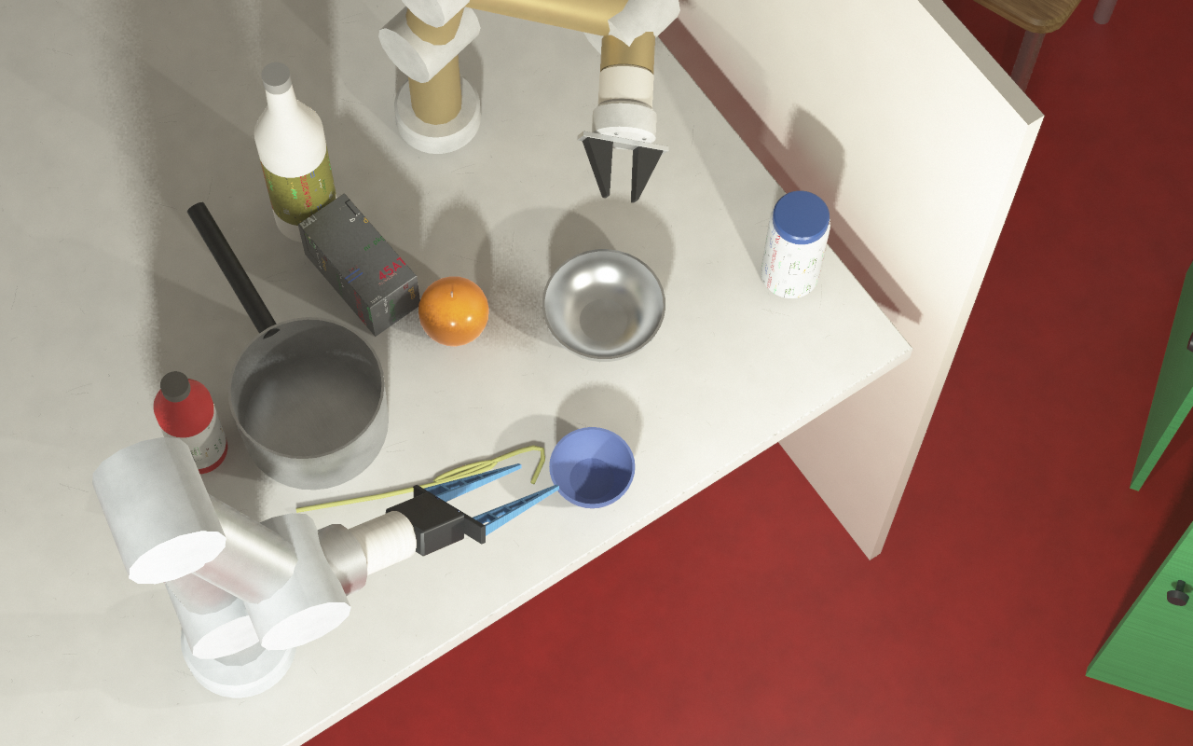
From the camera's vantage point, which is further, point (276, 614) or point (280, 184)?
point (280, 184)

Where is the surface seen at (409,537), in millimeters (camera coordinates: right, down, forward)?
(-185, 163, 2142)

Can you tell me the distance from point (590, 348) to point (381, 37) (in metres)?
0.42

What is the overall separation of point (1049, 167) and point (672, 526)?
0.87 metres

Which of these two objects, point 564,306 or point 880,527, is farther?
point 880,527

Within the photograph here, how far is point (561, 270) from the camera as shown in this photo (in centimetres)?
247.5

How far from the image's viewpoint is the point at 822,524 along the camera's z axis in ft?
10.52

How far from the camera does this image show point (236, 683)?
226.9cm

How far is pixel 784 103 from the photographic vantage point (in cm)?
256.5

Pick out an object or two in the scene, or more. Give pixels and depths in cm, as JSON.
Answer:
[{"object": "bottle", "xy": [292, 154], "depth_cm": 235.9}, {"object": "bowl", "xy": [592, 467], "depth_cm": 241.1}]

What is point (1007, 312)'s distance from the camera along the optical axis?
335.9cm

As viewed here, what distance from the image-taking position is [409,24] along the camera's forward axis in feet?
7.84

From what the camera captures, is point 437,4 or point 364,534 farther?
point 437,4

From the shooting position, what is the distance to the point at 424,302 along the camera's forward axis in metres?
2.43

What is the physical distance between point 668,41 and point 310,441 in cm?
74.6

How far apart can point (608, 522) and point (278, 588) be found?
478mm

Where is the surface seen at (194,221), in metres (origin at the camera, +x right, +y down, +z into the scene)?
(-0.449, -0.169, 2.410)

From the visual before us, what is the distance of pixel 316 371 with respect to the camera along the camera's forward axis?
2.46 meters
